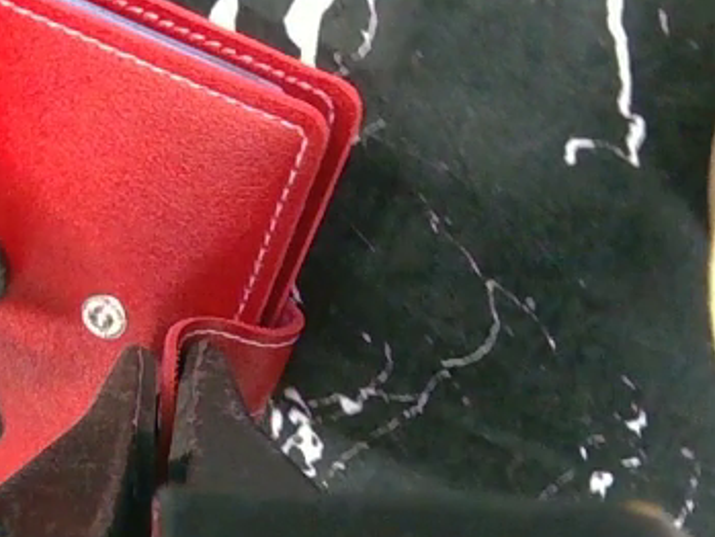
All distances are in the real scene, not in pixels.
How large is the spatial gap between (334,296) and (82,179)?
1.90 inches

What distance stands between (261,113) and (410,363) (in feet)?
0.177

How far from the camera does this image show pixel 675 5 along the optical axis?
0.415 feet

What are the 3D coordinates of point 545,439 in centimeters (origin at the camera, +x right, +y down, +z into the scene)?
(3.1, 2.9, 15.8)

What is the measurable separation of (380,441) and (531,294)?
41 millimetres

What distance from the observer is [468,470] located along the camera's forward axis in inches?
6.47

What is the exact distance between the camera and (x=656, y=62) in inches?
5.12

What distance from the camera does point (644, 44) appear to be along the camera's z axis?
0.425ft

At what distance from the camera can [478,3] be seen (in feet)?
0.436

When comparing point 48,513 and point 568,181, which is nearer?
point 48,513

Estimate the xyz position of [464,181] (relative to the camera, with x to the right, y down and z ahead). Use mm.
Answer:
(16, -14, 144)

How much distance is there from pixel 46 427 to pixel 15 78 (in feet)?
0.225

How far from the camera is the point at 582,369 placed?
0.151 metres

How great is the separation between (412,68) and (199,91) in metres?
0.033

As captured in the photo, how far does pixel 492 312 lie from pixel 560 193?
0.023 meters

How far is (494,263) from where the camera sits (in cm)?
14.8

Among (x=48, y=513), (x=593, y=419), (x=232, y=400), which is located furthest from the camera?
(x=593, y=419)

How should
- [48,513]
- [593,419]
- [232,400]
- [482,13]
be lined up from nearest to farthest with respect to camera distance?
[48,513] → [232,400] → [482,13] → [593,419]

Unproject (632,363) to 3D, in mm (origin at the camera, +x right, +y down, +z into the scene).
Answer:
(42, 15, 148)

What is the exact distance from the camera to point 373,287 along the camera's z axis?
15.6 cm

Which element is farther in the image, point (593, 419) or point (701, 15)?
point (593, 419)

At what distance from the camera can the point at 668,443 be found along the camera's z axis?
0.152 m

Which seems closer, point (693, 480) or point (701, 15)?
point (701, 15)
